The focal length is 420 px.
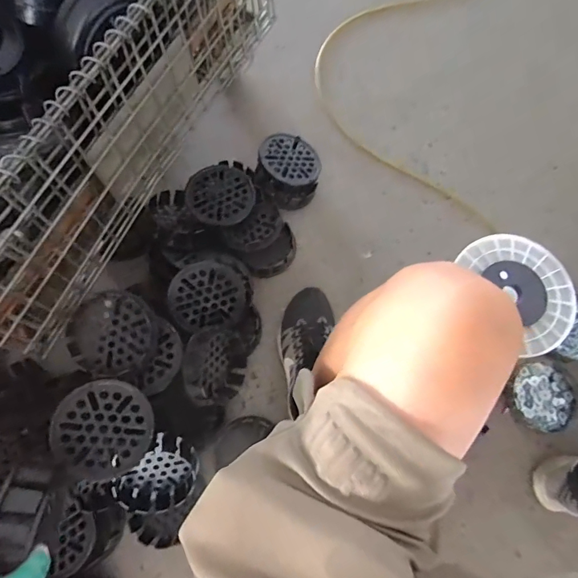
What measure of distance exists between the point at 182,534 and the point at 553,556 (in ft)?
2.30

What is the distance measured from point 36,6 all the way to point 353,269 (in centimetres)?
63.0

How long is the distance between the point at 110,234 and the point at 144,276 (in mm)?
174

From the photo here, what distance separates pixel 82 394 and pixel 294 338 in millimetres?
354

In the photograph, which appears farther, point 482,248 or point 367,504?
point 482,248

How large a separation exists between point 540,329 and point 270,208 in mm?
527

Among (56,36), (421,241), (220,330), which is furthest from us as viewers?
(421,241)

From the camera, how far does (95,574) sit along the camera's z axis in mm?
662

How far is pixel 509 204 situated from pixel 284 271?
695mm

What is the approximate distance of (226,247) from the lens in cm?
81.9

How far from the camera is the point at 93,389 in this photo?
1.977 ft

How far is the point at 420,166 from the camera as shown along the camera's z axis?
36.81 inches

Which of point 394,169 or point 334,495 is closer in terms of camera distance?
point 334,495

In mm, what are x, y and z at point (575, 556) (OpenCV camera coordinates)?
(484, 452, 705)

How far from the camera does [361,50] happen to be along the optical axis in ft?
3.58

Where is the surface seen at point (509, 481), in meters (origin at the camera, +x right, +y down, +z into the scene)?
(0.403, 0.351, 0.762)

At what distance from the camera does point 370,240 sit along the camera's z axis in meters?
0.87

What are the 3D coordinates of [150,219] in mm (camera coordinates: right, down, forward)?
(-263, -132, 792)

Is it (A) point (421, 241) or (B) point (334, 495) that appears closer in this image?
(B) point (334, 495)

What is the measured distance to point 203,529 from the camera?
13.67 inches

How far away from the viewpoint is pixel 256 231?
85.1 centimetres

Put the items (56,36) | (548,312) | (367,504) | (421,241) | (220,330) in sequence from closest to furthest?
(367,504) < (56,36) < (548,312) < (220,330) < (421,241)

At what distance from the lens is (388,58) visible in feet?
3.51
